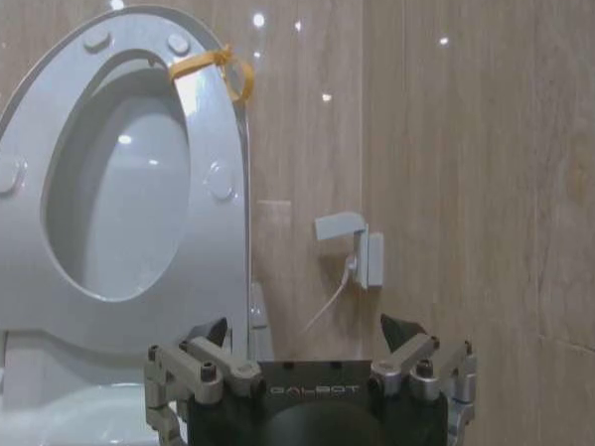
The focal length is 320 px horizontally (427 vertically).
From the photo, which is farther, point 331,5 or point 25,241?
point 331,5

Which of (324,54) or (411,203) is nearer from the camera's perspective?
(411,203)

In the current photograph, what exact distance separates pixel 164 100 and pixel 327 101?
37.5 cm

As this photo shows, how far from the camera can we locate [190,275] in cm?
44.2

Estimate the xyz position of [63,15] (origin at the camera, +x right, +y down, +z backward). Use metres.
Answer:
(-0.546, -0.362, -0.735)

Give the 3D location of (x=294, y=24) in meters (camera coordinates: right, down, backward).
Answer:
(-0.008, -0.364, -0.785)

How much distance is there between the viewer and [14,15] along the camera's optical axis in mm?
712

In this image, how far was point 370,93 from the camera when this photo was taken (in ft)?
2.38

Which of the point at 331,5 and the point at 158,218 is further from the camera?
the point at 331,5

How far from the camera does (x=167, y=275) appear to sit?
439mm

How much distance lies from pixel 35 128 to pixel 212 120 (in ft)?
0.85

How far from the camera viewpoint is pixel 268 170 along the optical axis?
757 mm

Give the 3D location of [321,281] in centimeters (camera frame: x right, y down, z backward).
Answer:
(5.7, 10.6, -77.2)

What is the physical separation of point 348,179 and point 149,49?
1.490 feet

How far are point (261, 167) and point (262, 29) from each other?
25.4 cm

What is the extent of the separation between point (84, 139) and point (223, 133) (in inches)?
8.99

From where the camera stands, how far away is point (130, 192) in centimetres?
53.1

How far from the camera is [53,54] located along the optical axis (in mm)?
521

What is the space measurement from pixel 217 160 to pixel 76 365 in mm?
310

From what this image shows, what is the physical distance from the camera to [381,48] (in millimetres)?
664

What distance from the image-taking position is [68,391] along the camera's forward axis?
459 millimetres
